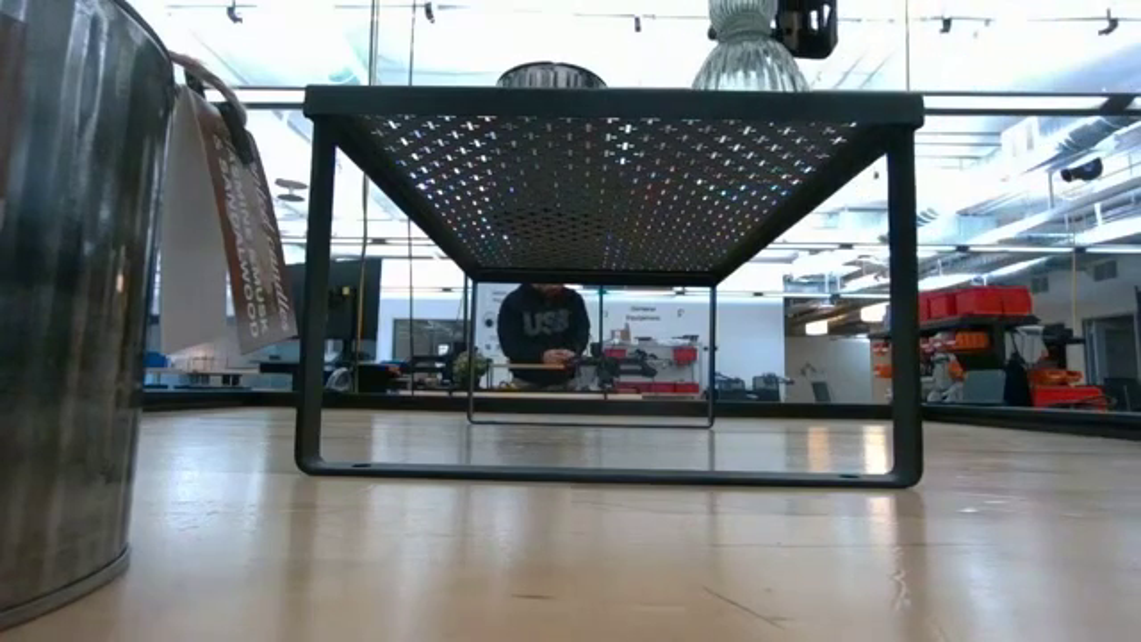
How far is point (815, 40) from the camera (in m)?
0.40
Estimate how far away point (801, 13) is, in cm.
39.0
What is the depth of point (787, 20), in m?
0.39
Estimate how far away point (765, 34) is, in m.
0.42
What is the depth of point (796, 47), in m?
0.40
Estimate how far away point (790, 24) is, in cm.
38.8
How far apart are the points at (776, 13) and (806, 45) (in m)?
0.03
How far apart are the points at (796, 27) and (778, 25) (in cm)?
1.8
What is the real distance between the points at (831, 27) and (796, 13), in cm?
2.7
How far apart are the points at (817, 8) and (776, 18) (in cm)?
3.0
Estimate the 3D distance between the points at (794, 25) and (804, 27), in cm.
1.0
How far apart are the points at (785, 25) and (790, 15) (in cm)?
0.8
